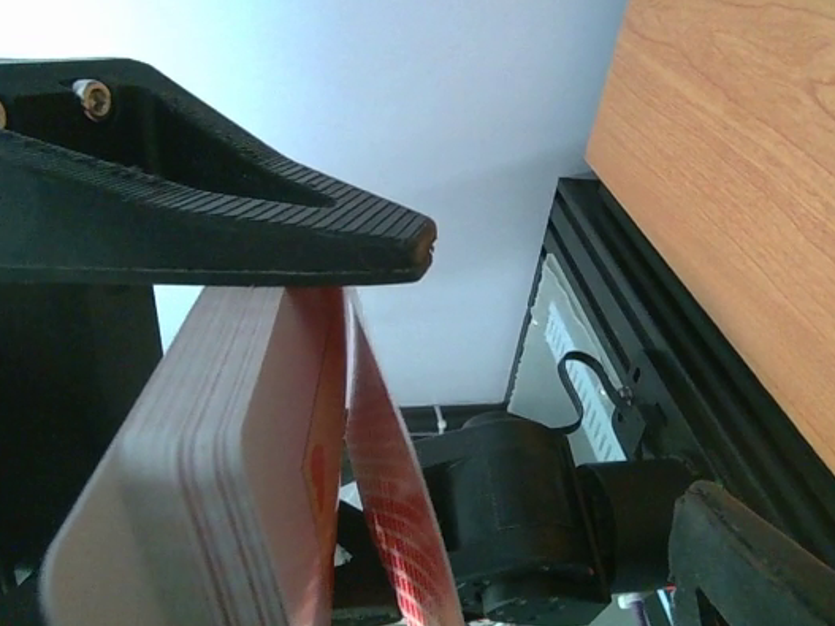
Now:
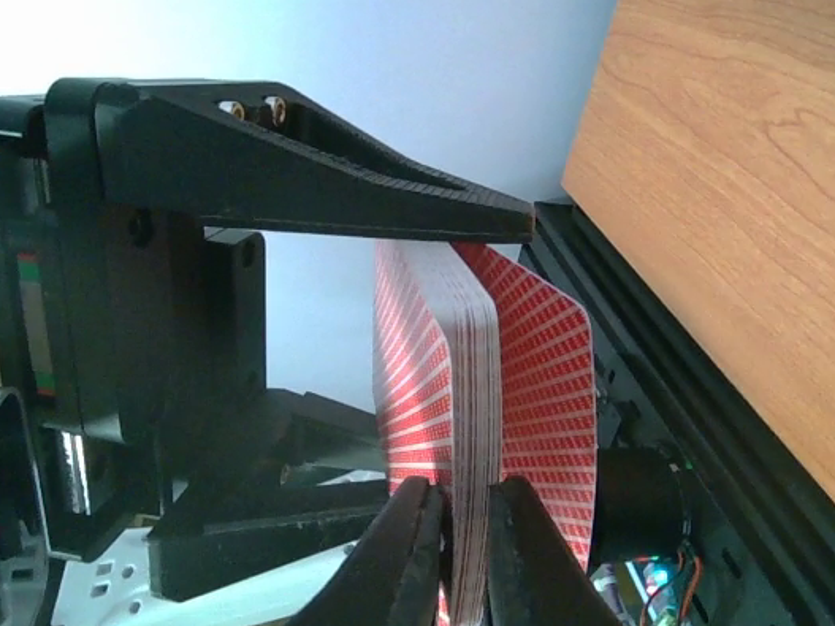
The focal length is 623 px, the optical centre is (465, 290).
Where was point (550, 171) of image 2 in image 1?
[577, 143]
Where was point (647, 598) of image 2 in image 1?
[673, 624]
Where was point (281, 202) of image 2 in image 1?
moved
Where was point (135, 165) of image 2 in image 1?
moved
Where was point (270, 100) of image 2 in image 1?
[78, 85]
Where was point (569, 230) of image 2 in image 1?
[598, 209]
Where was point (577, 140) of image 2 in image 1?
[601, 109]
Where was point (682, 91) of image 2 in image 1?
[714, 47]
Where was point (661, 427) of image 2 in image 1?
[690, 436]
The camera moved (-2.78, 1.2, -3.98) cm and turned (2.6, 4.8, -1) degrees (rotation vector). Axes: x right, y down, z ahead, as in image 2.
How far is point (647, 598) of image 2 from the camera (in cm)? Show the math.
Same point in image 1: (673, 624)
Lens distortion: small
Without the rotation = (673, 624) rotated by (-2.6, -4.8, 1) degrees = (615, 656)
Parallax in y = 656 - 598 = 58 px
Pixels from centre = 656 - 290 = 366 px
Depth = (focal length × move down - pixels from centre × move ahead) / parallax = (623 × 1.2 - 366 × (-3.98)) / 58 = (747.6 - (-1456.68)) / 58 = 2204.28 / 58 = 38.0 cm
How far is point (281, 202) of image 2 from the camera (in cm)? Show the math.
Same point in image 1: it moved, so can't triangulate
Estimated depth ≈ 11.4 cm
